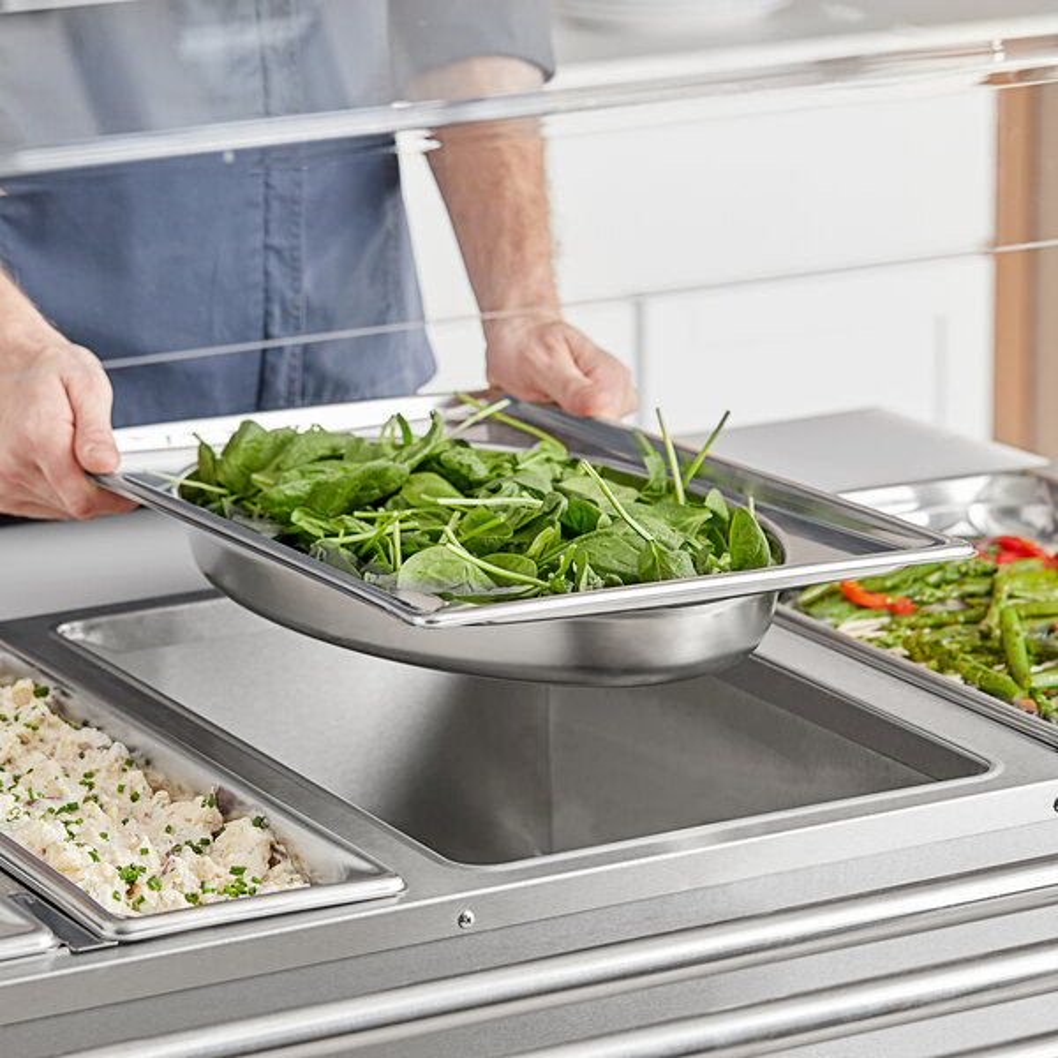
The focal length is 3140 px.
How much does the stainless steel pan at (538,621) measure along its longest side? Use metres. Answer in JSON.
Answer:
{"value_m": 0.53}
